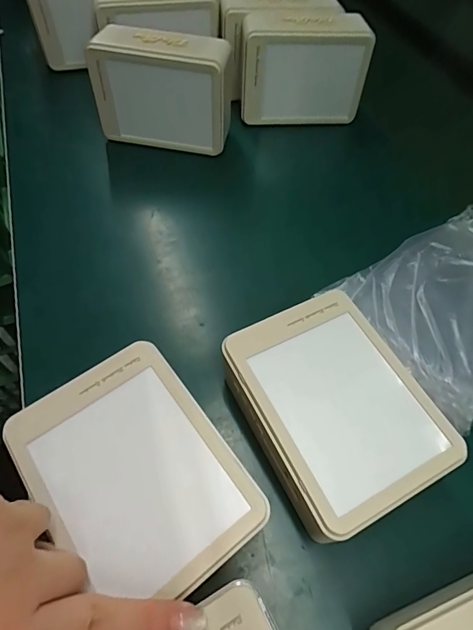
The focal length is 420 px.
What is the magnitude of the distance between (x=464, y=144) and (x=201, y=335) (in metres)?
0.98

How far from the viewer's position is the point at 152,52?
393 mm

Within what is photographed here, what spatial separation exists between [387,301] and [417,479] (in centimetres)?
13.6

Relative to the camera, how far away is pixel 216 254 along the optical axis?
0.67 m

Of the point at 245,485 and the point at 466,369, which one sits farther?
the point at 466,369

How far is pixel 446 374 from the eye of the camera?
11.11 inches

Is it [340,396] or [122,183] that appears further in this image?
[122,183]

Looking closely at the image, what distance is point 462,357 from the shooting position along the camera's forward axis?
294 millimetres

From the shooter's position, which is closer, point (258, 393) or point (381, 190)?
point (258, 393)

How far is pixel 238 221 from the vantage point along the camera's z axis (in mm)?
630

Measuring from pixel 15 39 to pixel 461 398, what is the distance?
0.79 metres

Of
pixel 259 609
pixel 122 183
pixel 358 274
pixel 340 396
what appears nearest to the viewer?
pixel 259 609

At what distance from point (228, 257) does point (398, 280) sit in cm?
37.6

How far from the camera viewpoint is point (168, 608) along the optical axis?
0.659 ft

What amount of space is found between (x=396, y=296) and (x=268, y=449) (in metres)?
0.16

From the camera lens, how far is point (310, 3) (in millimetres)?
442

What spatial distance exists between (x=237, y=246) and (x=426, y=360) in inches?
16.64

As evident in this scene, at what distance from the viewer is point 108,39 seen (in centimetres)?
39.6

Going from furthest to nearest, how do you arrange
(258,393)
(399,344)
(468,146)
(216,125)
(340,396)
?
(468,146) > (216,125) > (340,396) > (399,344) > (258,393)

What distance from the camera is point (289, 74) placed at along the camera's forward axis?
1.458 ft

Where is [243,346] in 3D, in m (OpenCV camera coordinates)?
(0.005, 0.021, 0.285)

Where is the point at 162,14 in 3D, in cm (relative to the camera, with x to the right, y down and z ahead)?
(-8.2, -33.4, 45.6)

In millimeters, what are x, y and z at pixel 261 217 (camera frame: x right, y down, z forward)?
(38, -149, 630)
